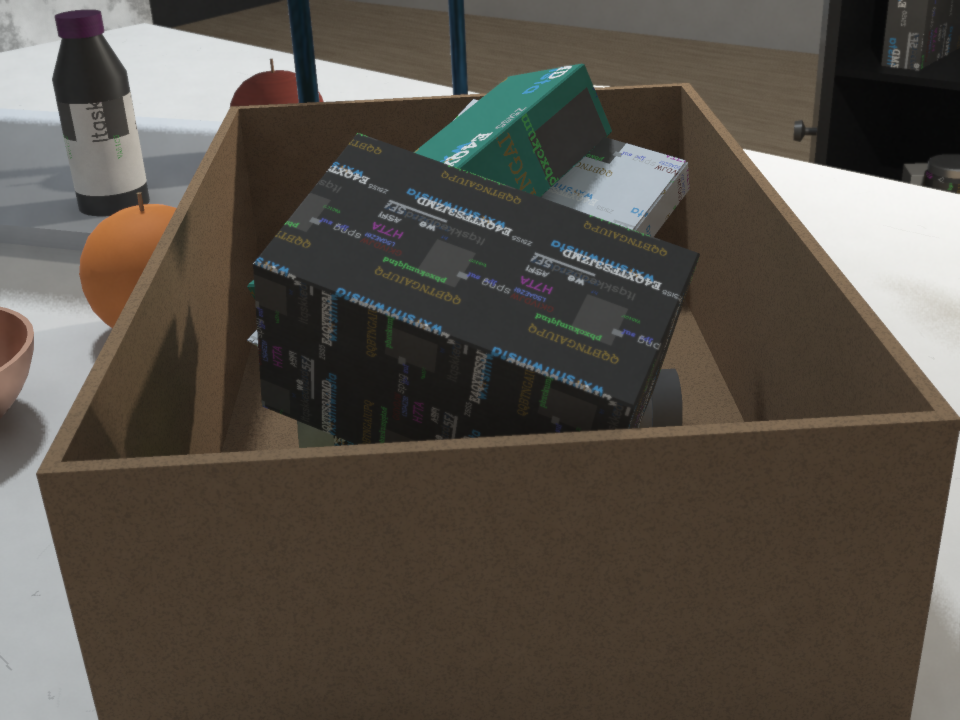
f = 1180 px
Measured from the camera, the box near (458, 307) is thirty-five centimetres away.
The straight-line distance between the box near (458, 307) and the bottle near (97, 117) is fifty-three centimetres.
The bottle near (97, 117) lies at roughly seventy-nine centimetres from the camera.
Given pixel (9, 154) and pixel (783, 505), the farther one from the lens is pixel (9, 154).
